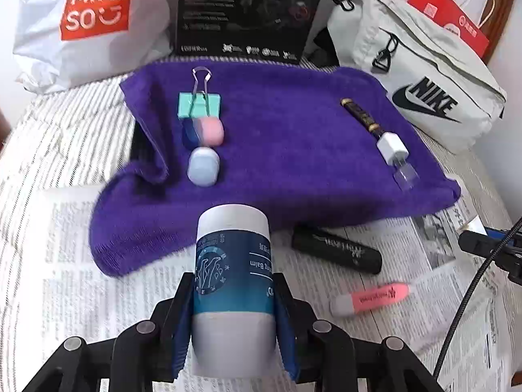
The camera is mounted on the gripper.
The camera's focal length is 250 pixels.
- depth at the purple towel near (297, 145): 23.8cm
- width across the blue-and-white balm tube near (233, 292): 3.4cm
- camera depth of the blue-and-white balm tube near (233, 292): 9.2cm
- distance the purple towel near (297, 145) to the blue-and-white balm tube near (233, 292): 18.9cm
